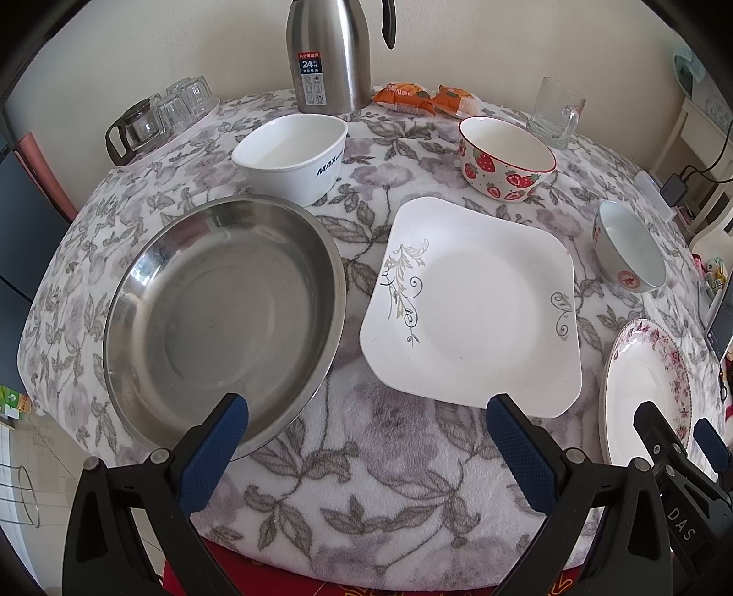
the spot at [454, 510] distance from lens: 15.1 centimetres
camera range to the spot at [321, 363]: 16.7 centimetres
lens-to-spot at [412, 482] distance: 16.2 centimetres
